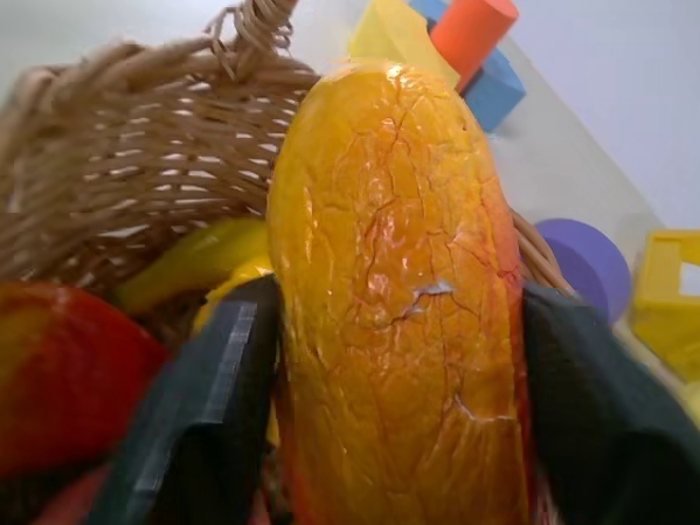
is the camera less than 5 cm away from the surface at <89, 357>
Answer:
No
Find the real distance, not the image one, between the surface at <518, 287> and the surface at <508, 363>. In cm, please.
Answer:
Just about 1.4 cm.
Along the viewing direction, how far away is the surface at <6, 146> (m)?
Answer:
Close to 0.095 m.
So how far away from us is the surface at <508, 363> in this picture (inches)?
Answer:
The depth is 2.9 in.
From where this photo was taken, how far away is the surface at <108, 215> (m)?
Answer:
I'd say 0.162 m.
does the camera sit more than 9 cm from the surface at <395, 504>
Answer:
No
